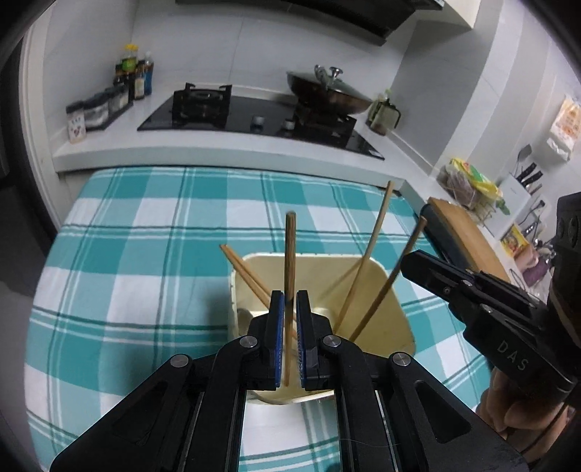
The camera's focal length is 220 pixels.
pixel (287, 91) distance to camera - 867 mm.
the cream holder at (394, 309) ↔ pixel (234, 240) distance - 263 mm.
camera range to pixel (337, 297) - 273 mm.
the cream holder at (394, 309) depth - 204 mm.
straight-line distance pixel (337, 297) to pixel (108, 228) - 390 mm.
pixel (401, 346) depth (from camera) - 185 mm.
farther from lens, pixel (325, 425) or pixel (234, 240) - Pixel (234, 240).
